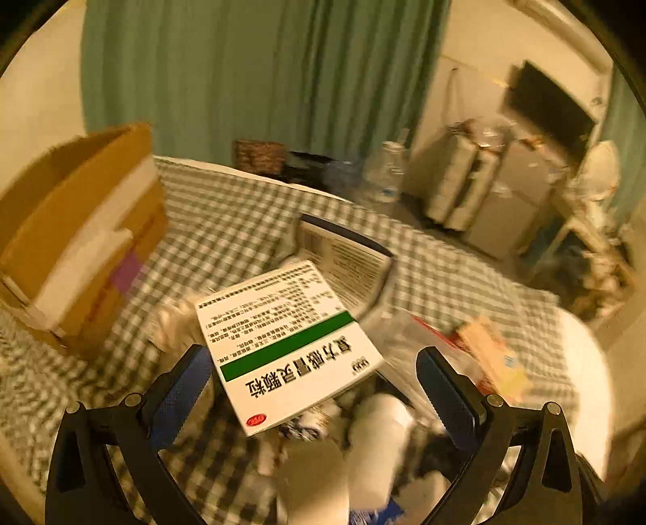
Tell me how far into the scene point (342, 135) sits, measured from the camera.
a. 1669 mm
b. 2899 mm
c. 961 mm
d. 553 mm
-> a
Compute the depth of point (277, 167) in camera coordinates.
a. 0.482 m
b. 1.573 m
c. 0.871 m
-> b
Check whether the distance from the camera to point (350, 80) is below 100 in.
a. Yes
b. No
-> a
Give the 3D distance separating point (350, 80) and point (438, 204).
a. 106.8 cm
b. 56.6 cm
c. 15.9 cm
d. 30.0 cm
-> a
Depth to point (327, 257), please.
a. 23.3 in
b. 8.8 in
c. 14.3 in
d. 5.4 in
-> b
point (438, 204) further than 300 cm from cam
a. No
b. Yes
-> a
